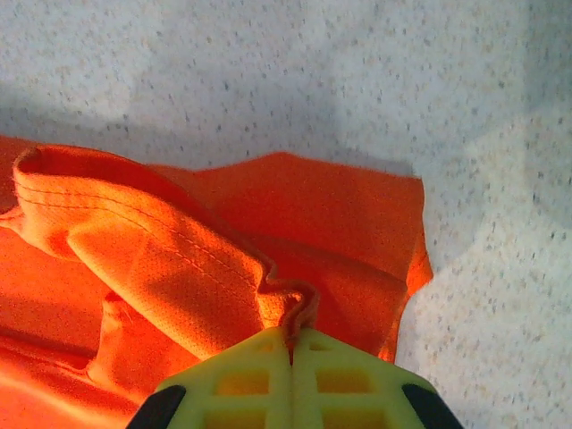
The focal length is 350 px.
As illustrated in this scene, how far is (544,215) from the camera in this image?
0.220 m

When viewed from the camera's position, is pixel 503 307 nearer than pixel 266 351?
No

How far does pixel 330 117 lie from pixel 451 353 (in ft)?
0.562

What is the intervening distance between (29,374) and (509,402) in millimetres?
299

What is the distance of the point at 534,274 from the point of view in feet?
0.707

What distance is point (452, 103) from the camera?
236mm

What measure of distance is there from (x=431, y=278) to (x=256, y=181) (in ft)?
0.420

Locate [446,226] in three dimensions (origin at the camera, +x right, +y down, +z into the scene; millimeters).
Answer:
(102, 5, 224)

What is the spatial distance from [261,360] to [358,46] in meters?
0.238

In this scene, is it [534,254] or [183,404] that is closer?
[183,404]

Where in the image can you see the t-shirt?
[179,259]

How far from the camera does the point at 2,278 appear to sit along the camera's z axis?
24.6cm

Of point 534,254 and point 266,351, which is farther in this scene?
point 534,254

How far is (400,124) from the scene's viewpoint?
23.7cm

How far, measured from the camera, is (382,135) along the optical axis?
0.237m

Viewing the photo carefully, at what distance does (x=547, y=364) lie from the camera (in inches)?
8.18

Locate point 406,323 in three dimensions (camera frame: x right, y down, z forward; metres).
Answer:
(0.074, 0.066, 0.218)

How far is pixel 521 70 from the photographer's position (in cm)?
23.5
